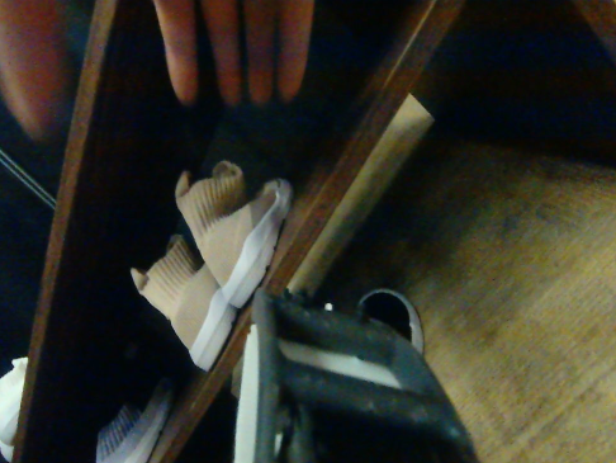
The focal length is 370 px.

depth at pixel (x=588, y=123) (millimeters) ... 207
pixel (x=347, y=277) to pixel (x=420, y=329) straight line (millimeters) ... 137
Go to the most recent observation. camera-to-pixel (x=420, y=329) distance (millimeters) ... 275
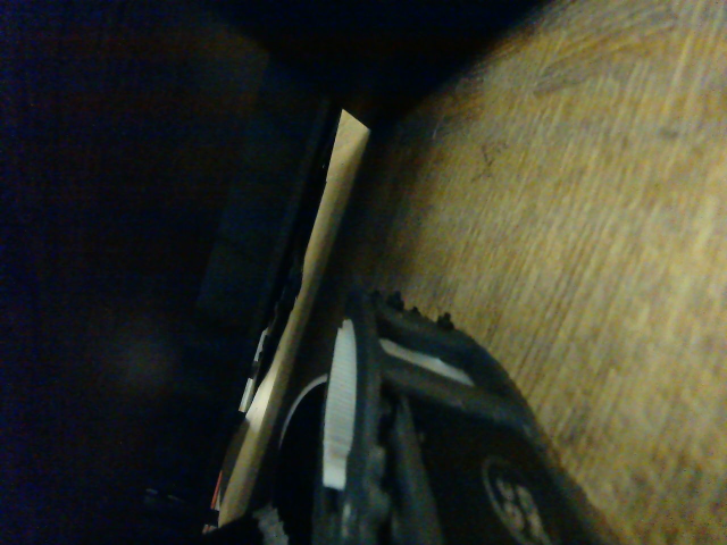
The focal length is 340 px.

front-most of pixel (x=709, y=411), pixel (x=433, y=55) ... pixel (x=709, y=411)
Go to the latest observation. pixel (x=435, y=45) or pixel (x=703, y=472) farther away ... pixel (x=435, y=45)
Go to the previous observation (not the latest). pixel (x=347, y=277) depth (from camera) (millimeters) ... 406
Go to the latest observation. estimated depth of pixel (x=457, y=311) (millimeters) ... 89
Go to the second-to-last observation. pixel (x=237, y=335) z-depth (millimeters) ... 202
